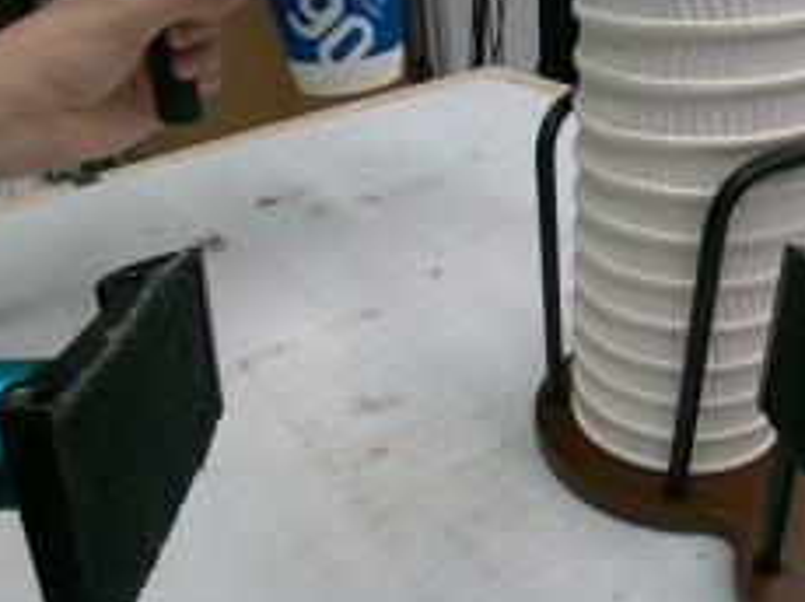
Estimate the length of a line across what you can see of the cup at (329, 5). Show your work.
True size ≈ 6.3 cm
Endpoints: (271, 5), (400, 5)
Size in pixels = 400 − 271 = 129 px
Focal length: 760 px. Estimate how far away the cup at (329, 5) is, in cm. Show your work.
Distance from the camera = focal length × true size ÷ size in pixels = 760 × 6.3 ÷ 129 = 37.1 cm
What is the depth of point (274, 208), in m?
0.522
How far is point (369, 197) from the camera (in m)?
0.522
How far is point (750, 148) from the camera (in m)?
0.200
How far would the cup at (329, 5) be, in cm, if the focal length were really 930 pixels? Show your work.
Distance from the camera = focal length × true size ÷ size in pixels = 930 × 6.3 ÷ 129 = 45.4 cm
